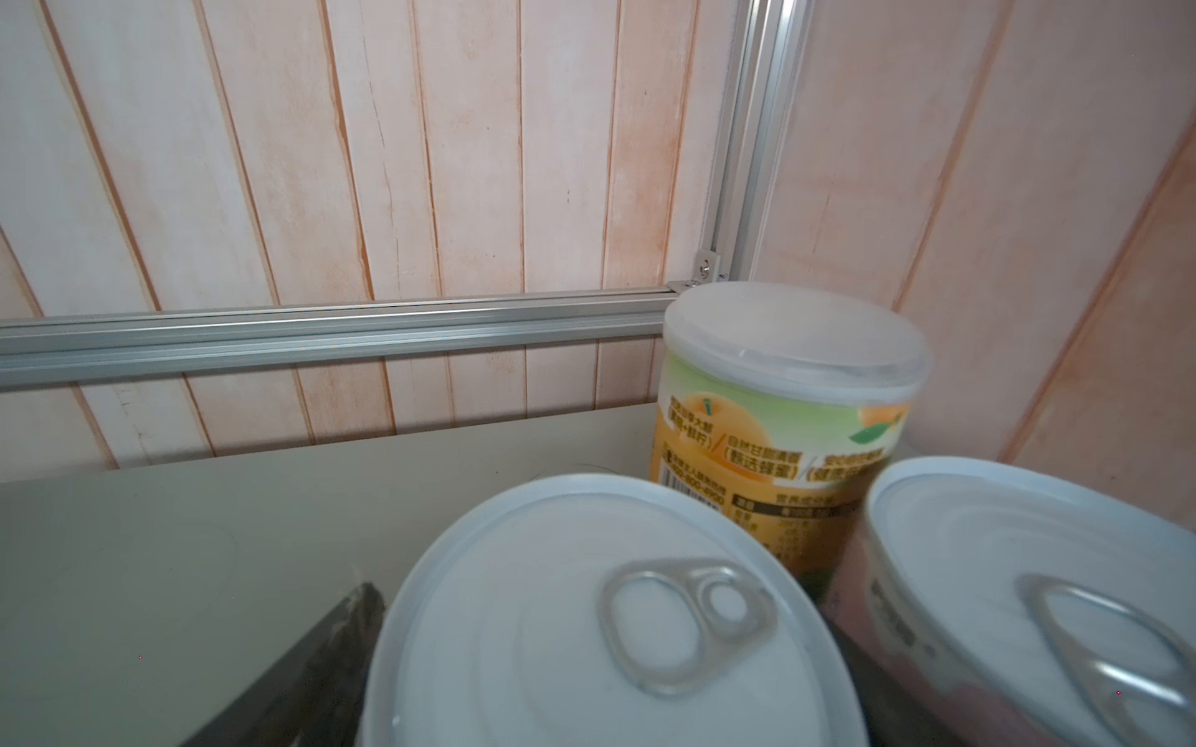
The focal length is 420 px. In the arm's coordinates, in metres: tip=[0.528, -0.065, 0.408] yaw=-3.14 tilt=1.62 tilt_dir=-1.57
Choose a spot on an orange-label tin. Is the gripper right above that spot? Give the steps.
Orange-label tin: pixel (790, 388)
Spot straight below the gripper: (562, 726)
Offset right in the image ≈ 0.056 m
Offset up in the image ≈ 0.027 m
Image right, in the arm's axes = (cos(yaw), sin(yaw)) = (cos(-3.14), sin(-3.14)) = (-1.000, -0.002)
Image up, in the arm's axes = (-sin(yaw), cos(yaw)) = (0.002, -1.000)
Move = offset right × image right + offset up × image up = 0.056 × (-1.000, -0.002) + 0.027 × (0.002, -1.000) = (-0.056, -0.027) m
Target = tip + move = (0.528, -0.065) + (-0.056, -0.027) = (0.472, -0.092) m
Length of the move = √((-0.056)² + (-0.027)²) = 0.062 m
Lined up (within 0.02 m)? 0.062 ≥ 0.02, so no
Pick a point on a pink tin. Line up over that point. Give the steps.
Pink tin: pixel (1036, 582)
Spot straight below the gripper: (562, 726)
Offset right in the image ≈ 0.094 m
Offset up in the image ≈ -0.006 m, after correcting for the viewing angle (in raw pixels, the point is above the landing spot)
Image right, in the arm's axes = (cos(yaw), sin(yaw)) = (cos(-3.14), sin(-3.14)) = (-1.000, -0.002)
Image up, in the arm's axes = (-sin(yaw), cos(yaw)) = (0.002, -1.000)
Move = offset right × image right + offset up × image up = 0.094 × (-1.000, -0.002) + (-0.006) × (0.002, -1.000) = (-0.094, 0.006) m
Target = tip + move = (0.528, -0.065) + (-0.094, 0.006) = (0.434, -0.059) m
Length of the move = √((-0.094)² + 0.006²) = 0.094 m
Lined up before moving (within 0.02 m)? 0.094 ≥ 0.02, so no
